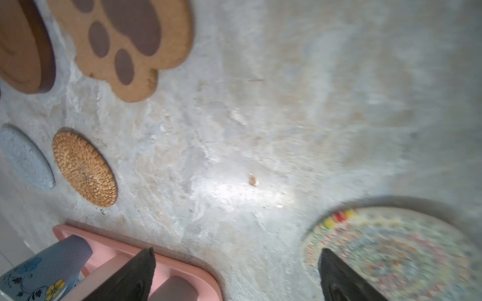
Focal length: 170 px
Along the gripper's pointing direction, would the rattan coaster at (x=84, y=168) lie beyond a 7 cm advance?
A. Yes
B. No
A. Yes
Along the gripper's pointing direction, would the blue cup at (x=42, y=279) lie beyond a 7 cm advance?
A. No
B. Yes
B. Yes
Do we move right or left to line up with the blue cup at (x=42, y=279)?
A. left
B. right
A. left
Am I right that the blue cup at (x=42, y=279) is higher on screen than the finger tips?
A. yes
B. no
B. no
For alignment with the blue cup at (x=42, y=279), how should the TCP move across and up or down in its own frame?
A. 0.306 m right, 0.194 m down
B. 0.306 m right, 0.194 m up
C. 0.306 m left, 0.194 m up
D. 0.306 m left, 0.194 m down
D. 0.306 m left, 0.194 m down
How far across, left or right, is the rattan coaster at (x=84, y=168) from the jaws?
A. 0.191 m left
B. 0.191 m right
A. 0.191 m left
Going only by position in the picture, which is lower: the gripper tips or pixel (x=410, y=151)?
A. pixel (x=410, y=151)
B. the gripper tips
B. the gripper tips
